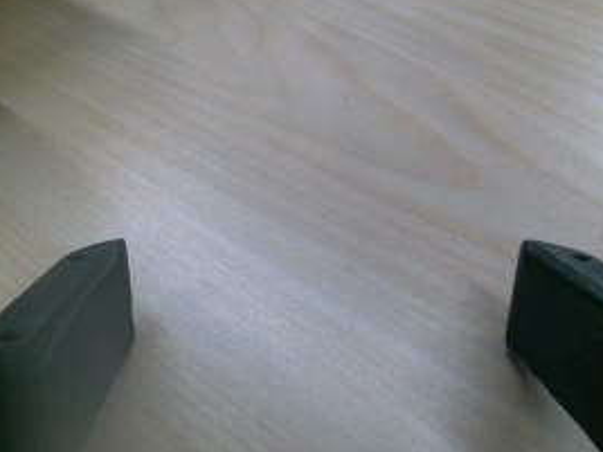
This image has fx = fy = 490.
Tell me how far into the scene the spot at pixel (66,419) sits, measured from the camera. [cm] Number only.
6.2

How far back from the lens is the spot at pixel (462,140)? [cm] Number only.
13.2

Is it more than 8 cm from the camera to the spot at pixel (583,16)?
yes

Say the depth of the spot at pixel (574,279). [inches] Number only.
3.0

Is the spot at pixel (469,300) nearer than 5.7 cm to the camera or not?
no

